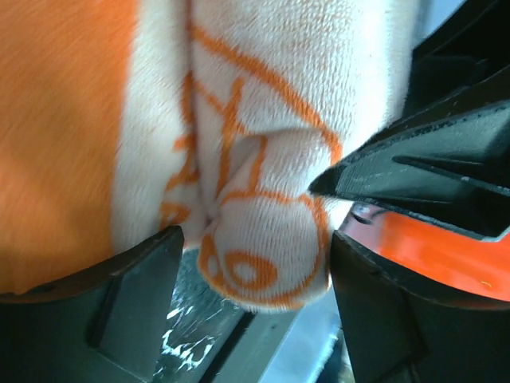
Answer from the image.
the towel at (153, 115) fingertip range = 0.069 metres
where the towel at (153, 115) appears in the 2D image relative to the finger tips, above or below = above
